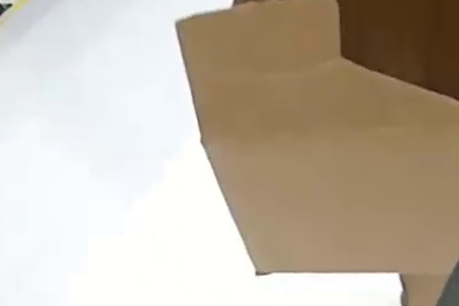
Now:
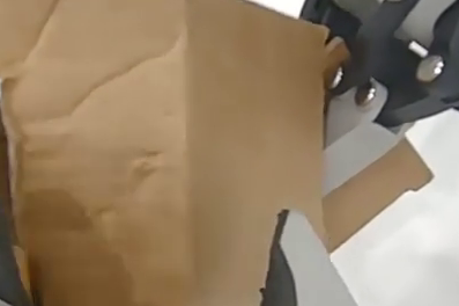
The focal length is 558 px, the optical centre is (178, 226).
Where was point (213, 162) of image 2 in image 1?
[418, 230]
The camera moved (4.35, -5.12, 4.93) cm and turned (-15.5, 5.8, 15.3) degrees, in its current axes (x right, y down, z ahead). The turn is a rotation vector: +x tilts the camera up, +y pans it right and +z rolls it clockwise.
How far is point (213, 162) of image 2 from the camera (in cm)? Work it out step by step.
Same point in image 1: (418, 230)
Lens distortion: small
Corrected for the turn = (418, 230) rotated by (15.5, -5.8, -15.3) degrees = (336, 22)
Parallax in y = 22 - 162 = -140 px
Pixels from centre = 22 - 226 = -204 px
Depth = (focal length * move down - pixels from centre * move ahead) / parallax = (558 * (-5.12) - (-204) * 4.93) / (-140) = (-2856.96 - (-1005.72)) / (-140) = -1851.24 / (-140) = 13.2 cm
